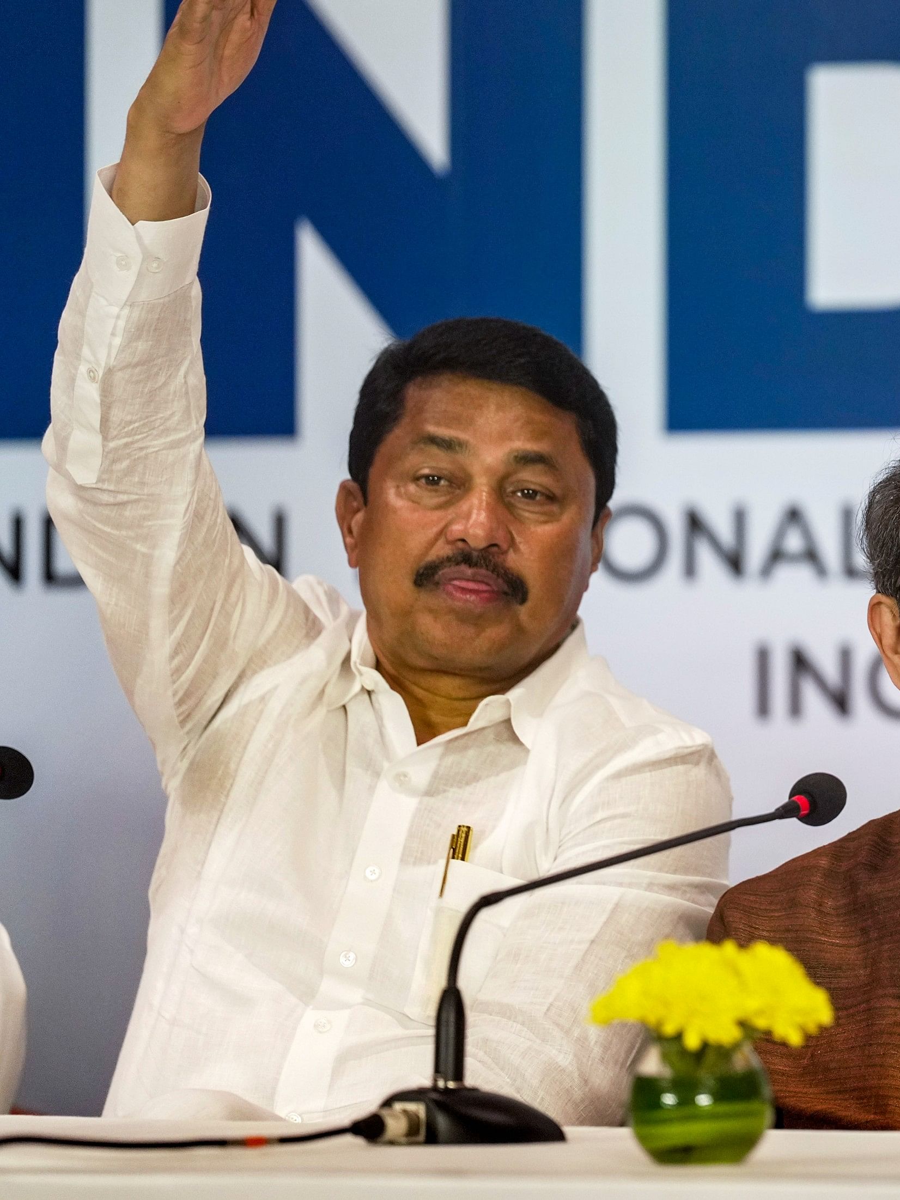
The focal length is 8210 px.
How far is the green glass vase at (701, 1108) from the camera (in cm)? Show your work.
Opposite edges: (629, 1105), (773, 1105)
Physical size across the view: about 7.7 cm
Size in pixels = 773 - 629 = 144 px
Distance from the camera = focal length * physical size / size in pixels = 8210 * 7.7 / 144 = 439.0 cm
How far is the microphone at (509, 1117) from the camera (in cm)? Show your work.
Opposite edges: (353, 1132), (839, 781)
Physical size across the view: about 32.5 cm
Size in pixels = sqrt((839 - 353)^2 + (1132 - 781)^2) = 599 px
Distance from the camera = focal length * physical size / size in pixels = 8210 * 32.5 / 599 = 445.5 cm
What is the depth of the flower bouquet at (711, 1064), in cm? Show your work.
Opposite edges: (591, 1018), (833, 1018)
Physical size across the view: about 12.9 cm
Size in pixels = 833 - 591 = 242 px
Distance from the camera = focal length * physical size / size in pixels = 8210 * 12.9 / 242 = 437.6 cm
